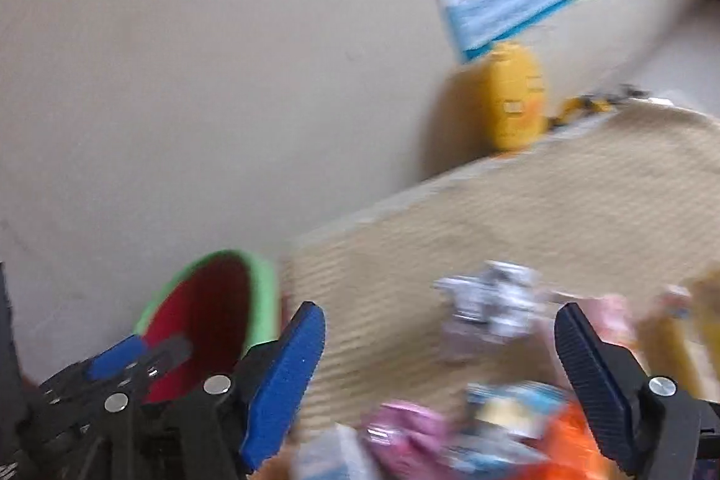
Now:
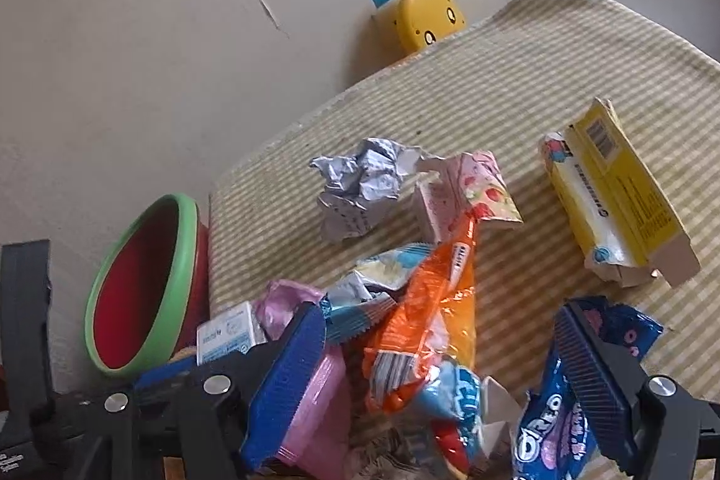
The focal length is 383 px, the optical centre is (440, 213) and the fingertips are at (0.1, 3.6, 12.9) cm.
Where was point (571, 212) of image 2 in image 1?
[685, 368]
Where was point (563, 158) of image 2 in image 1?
[681, 314]
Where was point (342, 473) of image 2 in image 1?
out of view
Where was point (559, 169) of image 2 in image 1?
[677, 325]
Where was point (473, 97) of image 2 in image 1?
[585, 217]
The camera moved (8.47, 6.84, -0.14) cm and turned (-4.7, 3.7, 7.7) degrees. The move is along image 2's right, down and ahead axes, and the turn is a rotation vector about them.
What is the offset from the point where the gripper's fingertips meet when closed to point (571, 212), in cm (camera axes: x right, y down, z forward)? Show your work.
Same point in image 1: (685, 368)
Lens distortion: too large to triangulate
Depth ≈ 22.4 cm
Right of the camera ≈ 8.0 cm
Down from the camera ≈ 0.0 cm
From the fingertips = (right, down, depth) − fingertips = (8.0, 0.0, 22.4) − (0.1, 3.6, 12.9) = (7.9, -3.6, 9.5) cm
Would the fingertips close on that exact spot? no
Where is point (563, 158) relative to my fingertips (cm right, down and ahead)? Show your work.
Same point in image 1: (681, 314)
Lens distortion: too large to triangulate
Depth ≈ 24.4 cm
Right of the camera ≈ 8.2 cm
Down from the camera ≈ -3.7 cm
From the fingertips = (right, down, depth) − fingertips = (8.2, -3.7, 24.4) − (0.1, 3.6, 12.9) = (8.1, -7.3, 11.5) cm
Would the fingertips close on that exact spot? no
